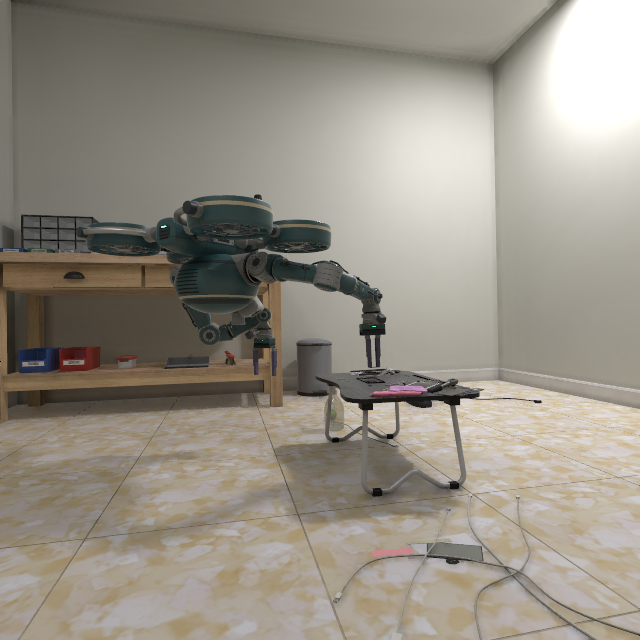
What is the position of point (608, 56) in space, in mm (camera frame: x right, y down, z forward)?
(1663, -1518, 2444)

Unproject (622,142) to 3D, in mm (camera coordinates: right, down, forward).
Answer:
(1688, -990, 2366)

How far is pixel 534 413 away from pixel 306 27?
296.1cm

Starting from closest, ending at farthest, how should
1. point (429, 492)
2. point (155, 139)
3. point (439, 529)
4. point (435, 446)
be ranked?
point (439, 529)
point (429, 492)
point (435, 446)
point (155, 139)

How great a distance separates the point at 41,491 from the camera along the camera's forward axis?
127.2 centimetres

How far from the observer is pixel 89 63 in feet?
9.304

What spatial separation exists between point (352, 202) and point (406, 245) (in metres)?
0.537

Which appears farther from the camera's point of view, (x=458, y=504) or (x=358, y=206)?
(x=358, y=206)

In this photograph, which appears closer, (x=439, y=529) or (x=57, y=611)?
(x=57, y=611)

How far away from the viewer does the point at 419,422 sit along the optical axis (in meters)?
2.058

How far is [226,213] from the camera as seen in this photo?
1.080m

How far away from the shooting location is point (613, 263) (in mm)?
2432

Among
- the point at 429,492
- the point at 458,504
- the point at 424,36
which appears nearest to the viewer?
the point at 458,504

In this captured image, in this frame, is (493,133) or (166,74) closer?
(166,74)

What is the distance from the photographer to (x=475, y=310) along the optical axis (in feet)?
11.272

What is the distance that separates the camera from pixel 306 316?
313.6cm

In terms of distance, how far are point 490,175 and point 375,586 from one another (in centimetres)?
342.6

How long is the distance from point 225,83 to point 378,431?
8.636 feet

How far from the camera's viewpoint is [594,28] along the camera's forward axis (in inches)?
99.72

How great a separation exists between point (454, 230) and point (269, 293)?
1.743 meters

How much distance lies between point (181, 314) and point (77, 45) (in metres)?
1.907

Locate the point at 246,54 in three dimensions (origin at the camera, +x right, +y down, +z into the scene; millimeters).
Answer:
(-530, -1916, 3061)

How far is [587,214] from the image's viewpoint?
2602mm
